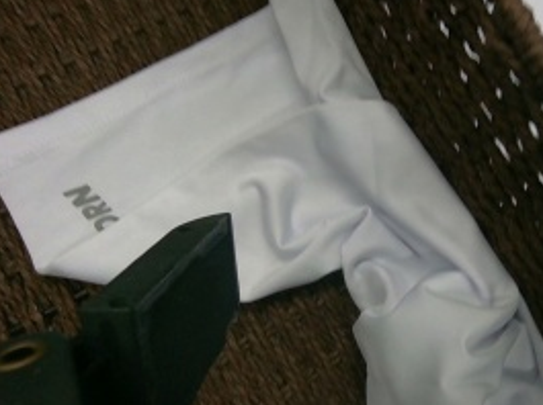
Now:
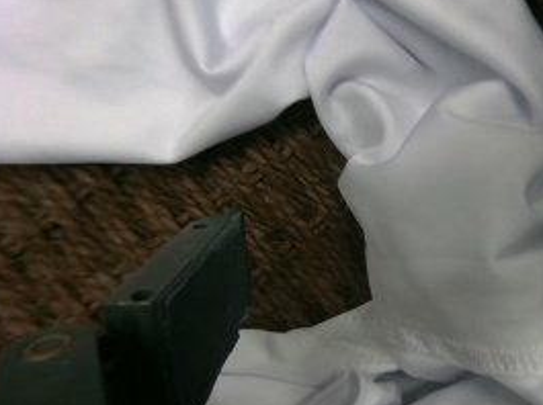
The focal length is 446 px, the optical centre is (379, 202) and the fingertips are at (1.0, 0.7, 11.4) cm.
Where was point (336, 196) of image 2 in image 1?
[350, 337]
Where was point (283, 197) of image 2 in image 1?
[313, 334]
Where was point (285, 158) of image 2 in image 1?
[319, 306]
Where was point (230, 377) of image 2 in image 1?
out of view
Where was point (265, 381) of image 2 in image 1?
out of view
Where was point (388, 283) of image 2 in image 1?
[379, 402]
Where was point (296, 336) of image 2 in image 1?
out of view
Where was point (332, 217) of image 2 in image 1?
[346, 353]
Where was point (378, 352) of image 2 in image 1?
out of view
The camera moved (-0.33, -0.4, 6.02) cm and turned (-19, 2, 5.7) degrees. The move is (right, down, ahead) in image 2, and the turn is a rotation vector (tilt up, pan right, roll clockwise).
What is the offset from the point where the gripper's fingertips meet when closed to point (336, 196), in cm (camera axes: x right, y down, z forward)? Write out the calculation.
In image 1: (350, 337)
Lens distortion: small
Without the rotation = (350, 337) rotated by (19, -2, -5.7) degrees = (342, 188)
Parallax in y = 188 − 196 = -8 px, too small to triangulate
Depth by eye ≈ 13.1 cm
Right of the camera = (x − centre x) × depth ÷ focal length = (336 − 379) × 13.1 ÷ 446 = -1.3 cm
Down from the camera = (y − centre y) × depth ÷ focal length = (196 − 202) × 13.1 ÷ 446 = -0.2 cm
From the fingertips = (right, down, depth) − fingertips = (-1.3, -0.2, 13.1) − (1.0, 0.7, 11.4) = (-2.3, -0.9, 1.7) cm
Between the fingers? no
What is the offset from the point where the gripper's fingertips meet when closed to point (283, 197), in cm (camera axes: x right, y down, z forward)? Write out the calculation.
In image 1: (313, 334)
Lens distortion: small
Without the rotation = (313, 334) rotated by (19, -2, -5.7) degrees = (306, 189)
Parallax in x = 306 − 283 = 23 px
Pixels from centre = 306 − 379 = -73 px
Depth = (focal length × move right − pixels from centre × move ahead) ÷ parallax = (446 × (-0.33) − (-73) × 6.02) ÷ 23 = (-147.18 − (-439.46)) ÷ 23 = 292.28 ÷ 23 = 12.7 cm
Right of the camera = (x − centre x) × depth ÷ focal length = (283 − 379) × 12.7 ÷ 446 = -2.7 cm
Down from the camera = (y − centre y) × depth ÷ focal length = (197 − 202) × 12.7 ÷ 446 = -0.1 cm
From the fingertips = (right, down, depth) − fingertips = (-2.7, -0.1, 12.7) − (1.0, 0.7, 11.4) = (-3.7, -0.8, 1.3) cm
Between the fingers? no
